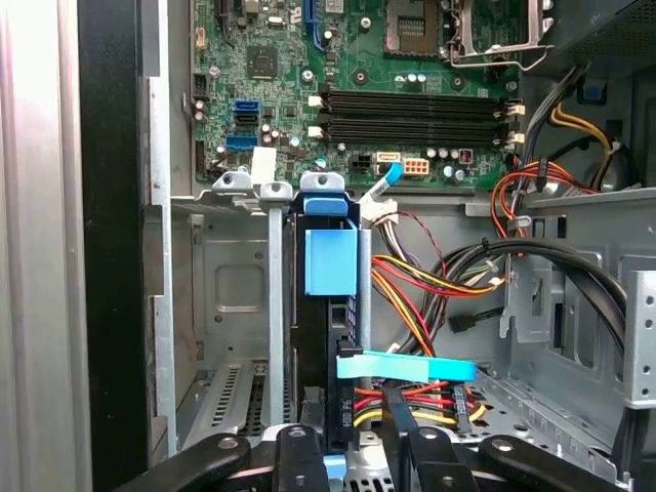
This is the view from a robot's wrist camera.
> Tell which is farther away: the disk @ <326, 318> or the drive cage @ <236, 296>.
The drive cage
> Checking: how far is the surface at <335, 264> from my camera right now?
About 16.1 centimeters
> the surface at <195, 259> further from lens than the surface at <298, 196>
Yes or no?
Yes
> Estimate the real-world distance between the surface at <487, 46> and the drive cage @ <236, 296>.
About 26.8 centimeters
> Find the depth of the surface at <219, 248>.
About 30.5 centimeters
> how far the surface at <511, 272> from the surface at <195, 259>
About 22.6 centimeters
